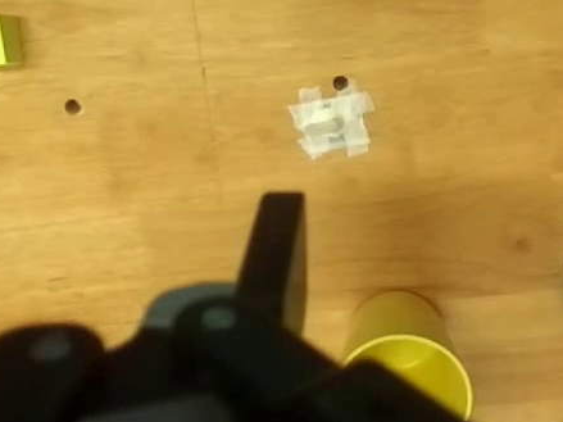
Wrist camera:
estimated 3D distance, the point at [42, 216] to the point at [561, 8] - 33.5 centimetres
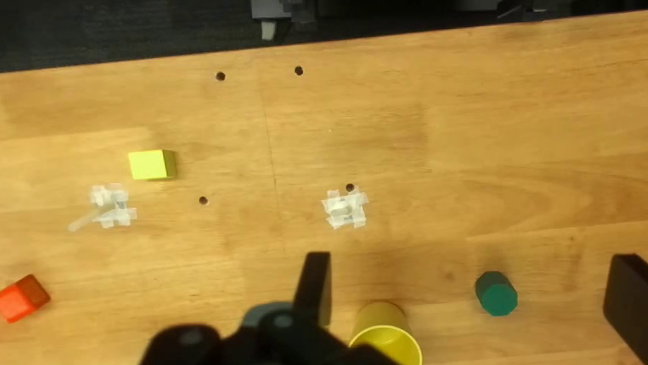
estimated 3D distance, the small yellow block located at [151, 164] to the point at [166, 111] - 5.9 centimetres
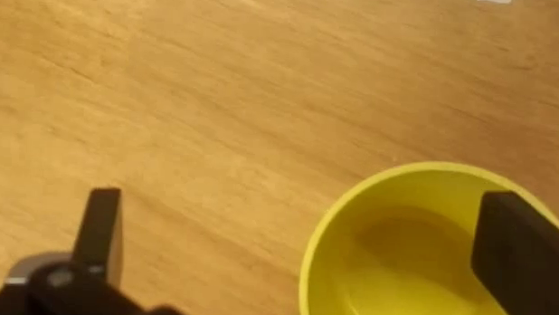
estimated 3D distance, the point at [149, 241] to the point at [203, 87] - 7.2 centimetres
